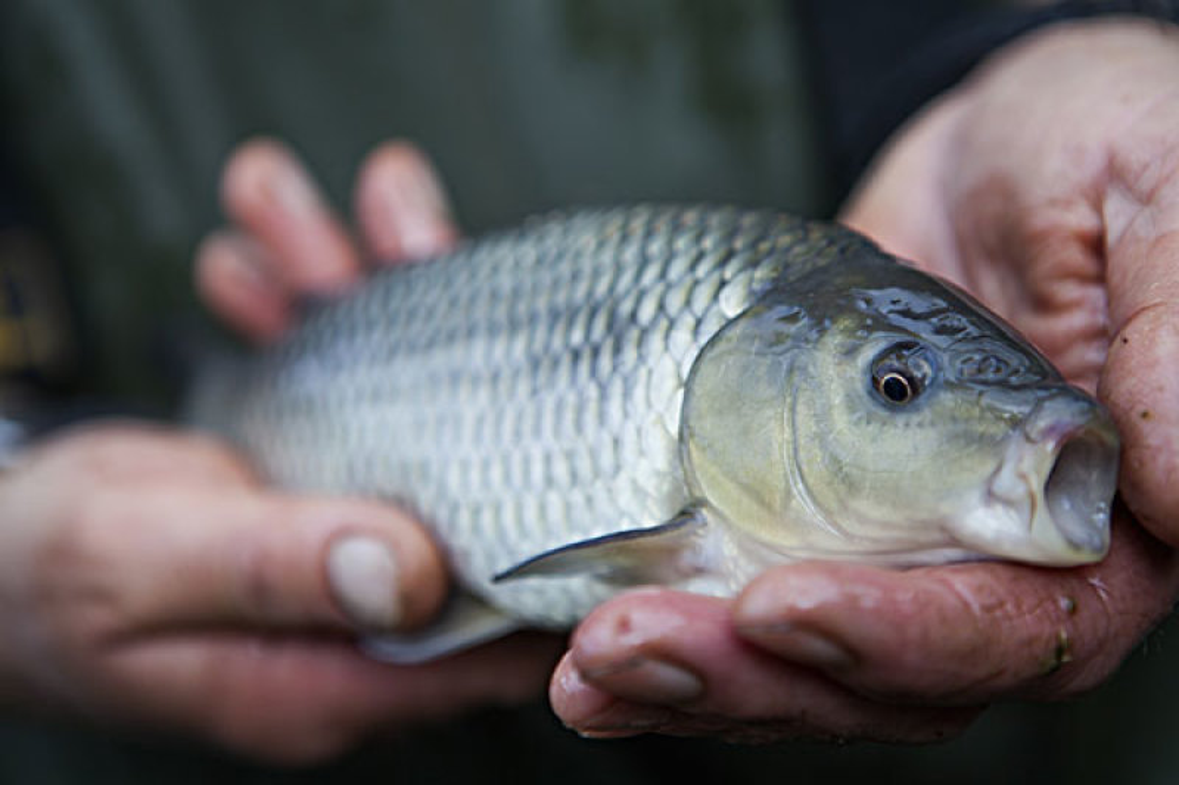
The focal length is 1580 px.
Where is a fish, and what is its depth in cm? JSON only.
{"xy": [671, 411], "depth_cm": 30.7}
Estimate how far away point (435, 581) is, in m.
0.35
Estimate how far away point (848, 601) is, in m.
0.26
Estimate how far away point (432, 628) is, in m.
0.36
